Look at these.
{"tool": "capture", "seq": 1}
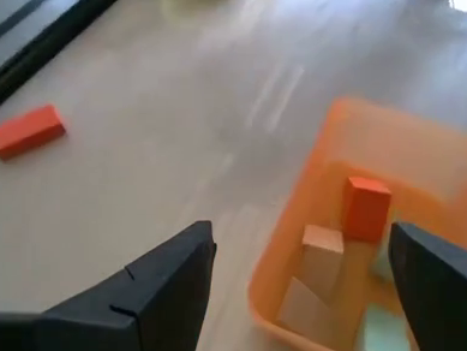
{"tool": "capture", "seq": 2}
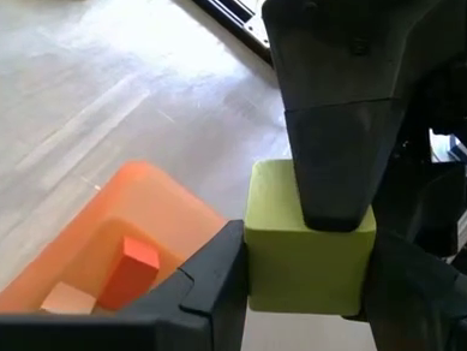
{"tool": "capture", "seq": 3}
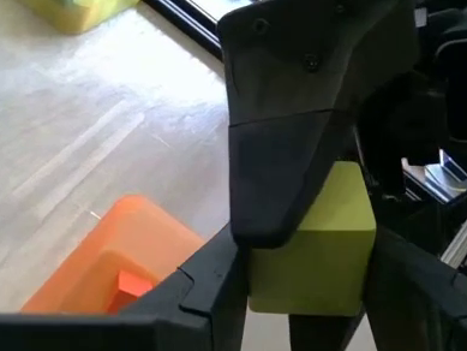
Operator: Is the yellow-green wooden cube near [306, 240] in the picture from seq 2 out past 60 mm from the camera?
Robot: yes
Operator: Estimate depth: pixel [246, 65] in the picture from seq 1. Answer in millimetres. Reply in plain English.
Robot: The distance from the camera to pixel [246, 65] in the picture from seq 1 is 419 mm.
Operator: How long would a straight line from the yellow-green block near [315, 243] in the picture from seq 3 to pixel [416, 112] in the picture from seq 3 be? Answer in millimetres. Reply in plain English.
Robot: The yellow-green block near [315, 243] in the picture from seq 3 and pixel [416, 112] in the picture from seq 3 sit about 88 mm from each other.
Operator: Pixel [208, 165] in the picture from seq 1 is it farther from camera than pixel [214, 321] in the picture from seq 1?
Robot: yes
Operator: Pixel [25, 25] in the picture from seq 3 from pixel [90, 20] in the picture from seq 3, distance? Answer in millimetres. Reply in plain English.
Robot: The actual distance between pixel [25, 25] in the picture from seq 3 and pixel [90, 20] in the picture from seq 3 is close to 71 mm.
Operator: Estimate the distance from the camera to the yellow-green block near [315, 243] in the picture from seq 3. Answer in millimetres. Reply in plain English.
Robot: The yellow-green block near [315, 243] in the picture from seq 3 is at a depth of 87 mm.
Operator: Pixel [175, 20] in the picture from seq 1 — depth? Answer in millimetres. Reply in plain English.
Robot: The range from the camera to pixel [175, 20] in the picture from seq 1 is 463 mm.
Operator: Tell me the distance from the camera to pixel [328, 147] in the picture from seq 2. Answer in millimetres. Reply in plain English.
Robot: The photo places pixel [328, 147] in the picture from seq 2 at a depth of 94 mm.
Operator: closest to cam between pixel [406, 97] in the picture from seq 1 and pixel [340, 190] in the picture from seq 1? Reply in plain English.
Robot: Pixel [406, 97] in the picture from seq 1 and pixel [340, 190] in the picture from seq 1 differ in depth, and the closer of them is pixel [340, 190] in the picture from seq 1.
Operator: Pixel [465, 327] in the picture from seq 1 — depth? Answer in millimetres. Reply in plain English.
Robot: Pixel [465, 327] in the picture from seq 1 lies at roughly 69 mm from the camera.
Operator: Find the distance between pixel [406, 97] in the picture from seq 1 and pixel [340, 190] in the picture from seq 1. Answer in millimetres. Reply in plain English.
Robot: The 3D distance between pixel [406, 97] in the picture from seq 1 and pixel [340, 190] in the picture from seq 1 comes to 141 mm.
